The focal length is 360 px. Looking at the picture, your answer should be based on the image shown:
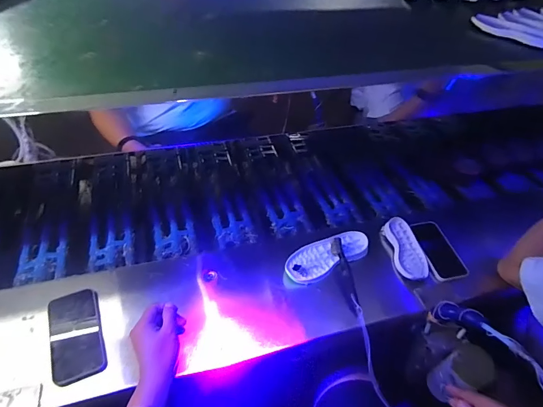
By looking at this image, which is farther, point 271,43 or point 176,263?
point 271,43

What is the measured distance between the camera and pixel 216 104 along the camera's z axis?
1.211 m

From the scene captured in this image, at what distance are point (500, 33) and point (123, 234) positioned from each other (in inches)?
41.26

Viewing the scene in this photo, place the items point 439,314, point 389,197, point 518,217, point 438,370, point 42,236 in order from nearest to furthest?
point 439,314 → point 438,370 → point 42,236 → point 389,197 → point 518,217

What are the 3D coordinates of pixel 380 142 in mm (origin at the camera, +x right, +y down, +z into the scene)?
(388, -219, 1281)

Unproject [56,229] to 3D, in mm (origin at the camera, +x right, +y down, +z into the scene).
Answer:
(-528, 65, 884)

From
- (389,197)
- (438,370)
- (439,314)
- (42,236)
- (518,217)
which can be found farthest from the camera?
(518,217)

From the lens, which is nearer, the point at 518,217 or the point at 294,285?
the point at 294,285

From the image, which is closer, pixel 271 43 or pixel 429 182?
pixel 271 43

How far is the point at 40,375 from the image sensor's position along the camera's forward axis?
595 mm

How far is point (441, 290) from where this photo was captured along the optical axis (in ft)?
2.498

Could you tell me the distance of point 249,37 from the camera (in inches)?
36.31

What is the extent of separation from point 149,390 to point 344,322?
0.366 metres

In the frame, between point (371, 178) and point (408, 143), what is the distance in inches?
14.67

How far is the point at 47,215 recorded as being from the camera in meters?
0.932

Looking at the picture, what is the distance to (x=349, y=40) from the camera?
1046 mm

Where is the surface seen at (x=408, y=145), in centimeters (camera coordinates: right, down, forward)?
(52.6, -22.2, 137.7)

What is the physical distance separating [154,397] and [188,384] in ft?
0.392

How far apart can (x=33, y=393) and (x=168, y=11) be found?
88.0 cm

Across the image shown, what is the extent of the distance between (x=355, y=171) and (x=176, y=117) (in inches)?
23.29

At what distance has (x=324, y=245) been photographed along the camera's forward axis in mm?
817

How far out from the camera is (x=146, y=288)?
736 millimetres

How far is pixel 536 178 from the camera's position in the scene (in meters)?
1.133
